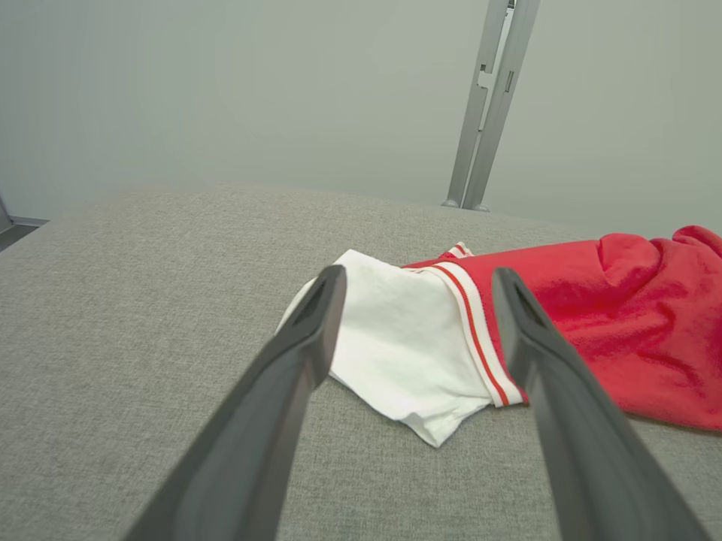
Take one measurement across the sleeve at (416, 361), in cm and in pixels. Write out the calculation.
True size ≈ 11.5 cm
Edge pixels: (372, 257), (448, 437)
Size in pixels = √((448 − 372)² + (437 − 257)²) = 195 px
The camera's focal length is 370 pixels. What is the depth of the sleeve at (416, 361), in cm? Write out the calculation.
Distance from the camera = focal length × true size ÷ size in pixels = 370 × 11.5 ÷ 195 = 21.8 cm
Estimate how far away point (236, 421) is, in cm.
6.2
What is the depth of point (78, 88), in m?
0.660
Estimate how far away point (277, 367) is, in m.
0.072
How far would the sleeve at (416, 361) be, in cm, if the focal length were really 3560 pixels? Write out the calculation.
Distance from the camera = focal length × true size ÷ size in pixels = 3560 × 11.5 ÷ 195 = 209.9 cm
